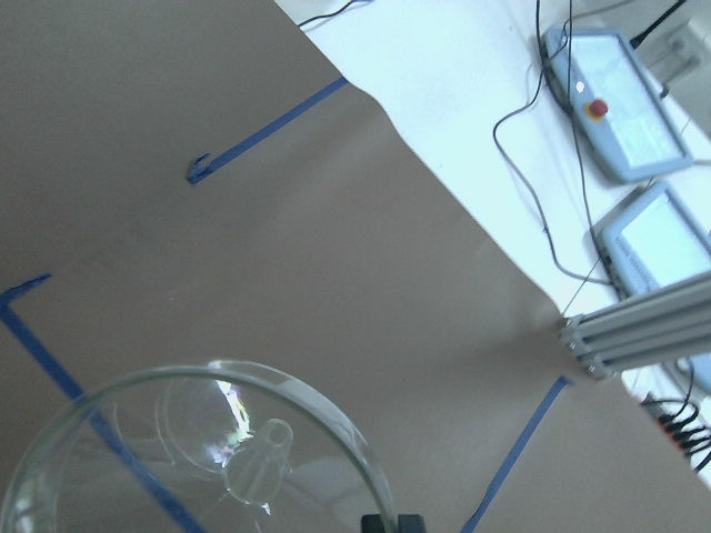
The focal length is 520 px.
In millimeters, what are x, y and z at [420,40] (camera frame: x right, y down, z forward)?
(104, -366, 826)

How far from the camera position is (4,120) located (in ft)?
1.369

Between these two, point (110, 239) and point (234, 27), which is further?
point (234, 27)

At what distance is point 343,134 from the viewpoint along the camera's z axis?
0.553 metres

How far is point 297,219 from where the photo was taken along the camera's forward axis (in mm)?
494

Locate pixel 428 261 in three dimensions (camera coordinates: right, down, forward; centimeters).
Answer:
(7.6, -0.8, 53.9)

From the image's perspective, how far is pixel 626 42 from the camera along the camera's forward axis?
1017mm

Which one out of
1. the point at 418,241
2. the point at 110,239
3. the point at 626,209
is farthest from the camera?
the point at 626,209

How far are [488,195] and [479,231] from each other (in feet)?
0.658

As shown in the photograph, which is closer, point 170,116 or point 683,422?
point 170,116

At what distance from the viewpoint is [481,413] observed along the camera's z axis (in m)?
0.501

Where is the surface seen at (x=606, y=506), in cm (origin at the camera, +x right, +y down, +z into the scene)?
(25.4, 24.1, 52.0)

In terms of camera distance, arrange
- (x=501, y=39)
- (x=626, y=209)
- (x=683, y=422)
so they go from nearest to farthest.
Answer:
1. (x=683, y=422)
2. (x=626, y=209)
3. (x=501, y=39)

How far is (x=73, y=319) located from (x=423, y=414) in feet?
0.998

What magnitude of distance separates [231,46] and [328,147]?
0.475 ft

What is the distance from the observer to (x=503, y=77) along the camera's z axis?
0.878 meters

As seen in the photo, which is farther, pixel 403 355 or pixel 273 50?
pixel 273 50

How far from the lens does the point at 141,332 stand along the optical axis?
0.402 metres

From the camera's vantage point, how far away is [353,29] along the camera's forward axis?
771 millimetres

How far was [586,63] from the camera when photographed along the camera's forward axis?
0.940 m

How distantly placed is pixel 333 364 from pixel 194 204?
0.188 meters

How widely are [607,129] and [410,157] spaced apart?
500 mm

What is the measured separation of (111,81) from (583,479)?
1.954 feet
